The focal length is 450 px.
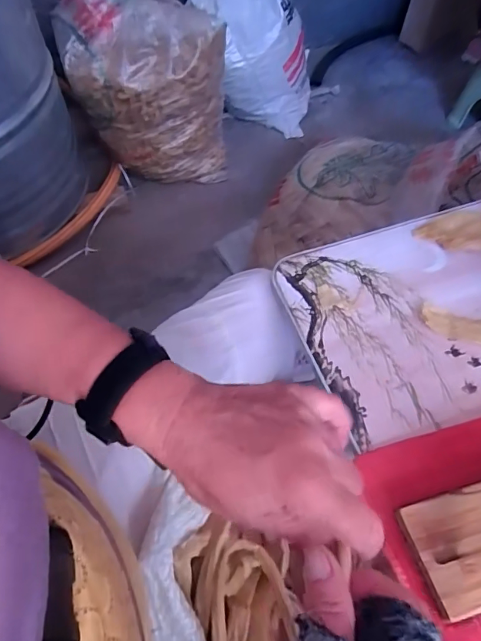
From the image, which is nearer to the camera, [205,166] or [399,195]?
[399,195]

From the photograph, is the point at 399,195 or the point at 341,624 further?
the point at 399,195

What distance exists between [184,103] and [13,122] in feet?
1.35

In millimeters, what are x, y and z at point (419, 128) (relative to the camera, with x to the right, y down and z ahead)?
(546, -592, 1324)

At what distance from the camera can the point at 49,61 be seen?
3.312 feet

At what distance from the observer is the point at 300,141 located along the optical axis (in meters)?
1.39

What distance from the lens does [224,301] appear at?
1.509 feet

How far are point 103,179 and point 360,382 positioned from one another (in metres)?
1.16

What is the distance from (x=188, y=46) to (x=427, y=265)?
0.91 metres

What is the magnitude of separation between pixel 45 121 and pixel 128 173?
295mm

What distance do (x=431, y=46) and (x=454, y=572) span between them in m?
1.74

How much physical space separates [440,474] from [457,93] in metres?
1.34

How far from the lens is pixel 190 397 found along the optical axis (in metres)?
0.27

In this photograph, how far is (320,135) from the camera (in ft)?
4.60

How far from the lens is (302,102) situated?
54.65 inches

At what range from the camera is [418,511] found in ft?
1.04

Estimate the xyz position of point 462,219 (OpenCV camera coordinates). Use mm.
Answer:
(230, -107, 466)

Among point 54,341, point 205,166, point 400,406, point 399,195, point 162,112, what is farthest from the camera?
point 205,166

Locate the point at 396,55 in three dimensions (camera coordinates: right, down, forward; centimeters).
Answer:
(57.3, -97.7, 155.1)

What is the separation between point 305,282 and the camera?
1.463 feet

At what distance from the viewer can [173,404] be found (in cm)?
26.3

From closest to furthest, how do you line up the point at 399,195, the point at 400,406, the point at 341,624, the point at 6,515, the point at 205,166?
1. the point at 6,515
2. the point at 341,624
3. the point at 400,406
4. the point at 399,195
5. the point at 205,166

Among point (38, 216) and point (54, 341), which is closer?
point (54, 341)
